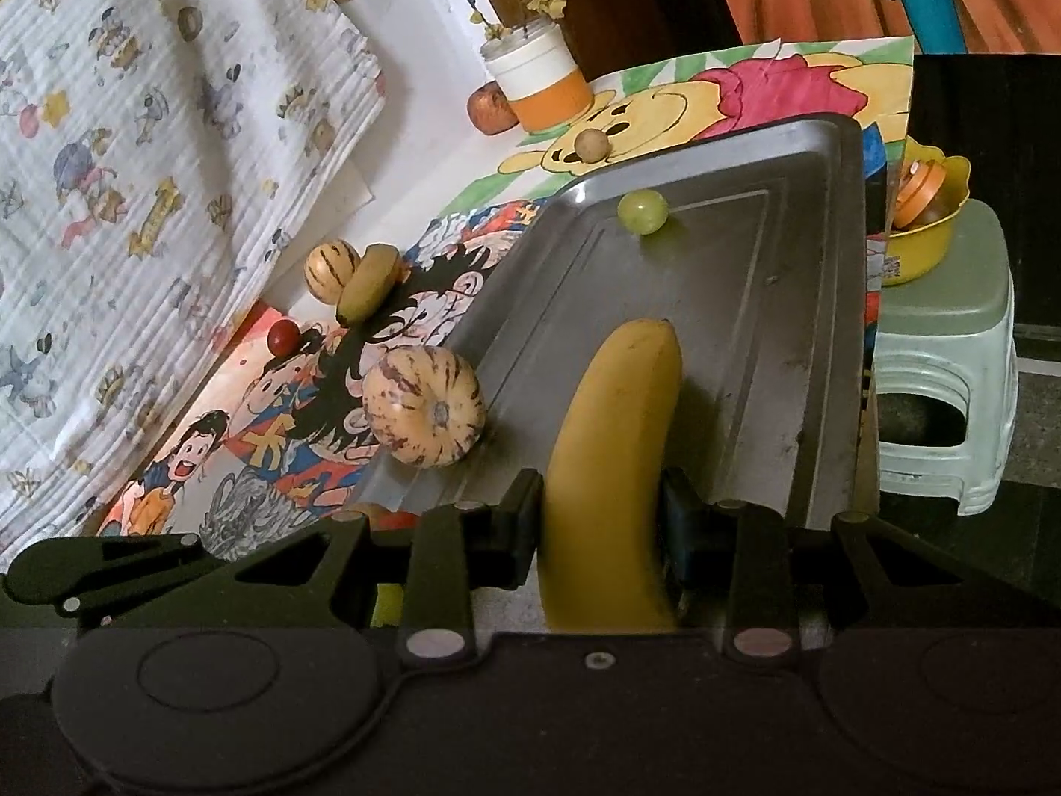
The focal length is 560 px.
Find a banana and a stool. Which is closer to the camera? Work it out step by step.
Banana: pixel (600, 569), depth ≈ 11.4 cm
Stool: pixel (944, 333), depth ≈ 51.6 cm
Depths: 11.4 < 51.6
Answer: banana
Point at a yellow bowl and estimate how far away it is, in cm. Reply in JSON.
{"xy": [915, 249], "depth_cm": 50.3}
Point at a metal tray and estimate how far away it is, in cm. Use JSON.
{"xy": [753, 266], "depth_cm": 23.3}
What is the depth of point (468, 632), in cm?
5.7
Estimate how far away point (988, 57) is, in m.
0.493
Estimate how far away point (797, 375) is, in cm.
18.0
